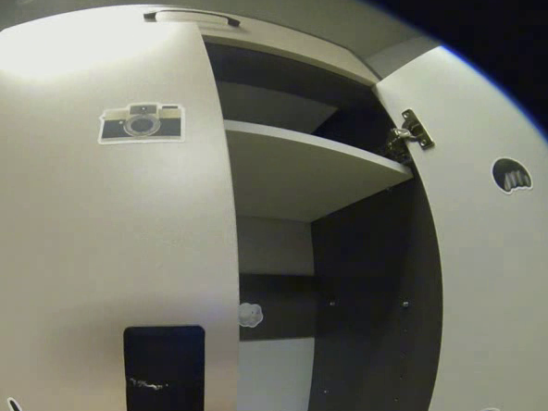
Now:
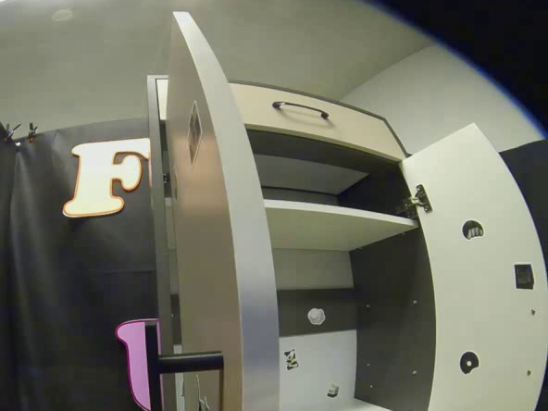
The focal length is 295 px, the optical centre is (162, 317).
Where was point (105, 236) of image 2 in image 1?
out of view
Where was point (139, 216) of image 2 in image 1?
hidden
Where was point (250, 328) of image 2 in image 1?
moved
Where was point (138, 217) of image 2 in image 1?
hidden
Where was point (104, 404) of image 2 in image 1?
out of view
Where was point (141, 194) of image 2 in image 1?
hidden
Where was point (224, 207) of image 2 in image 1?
moved
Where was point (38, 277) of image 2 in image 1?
out of view
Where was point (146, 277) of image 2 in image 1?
hidden
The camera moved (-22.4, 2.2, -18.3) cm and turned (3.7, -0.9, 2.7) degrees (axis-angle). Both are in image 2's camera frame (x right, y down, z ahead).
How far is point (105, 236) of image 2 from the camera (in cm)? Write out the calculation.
Match in image 1: out of view, so can't triangulate
Depth by eye ≈ 72.1 cm
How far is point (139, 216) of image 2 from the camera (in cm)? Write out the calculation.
Match in image 1: hidden, so can't triangulate
Depth by eye ≈ 72.1 cm
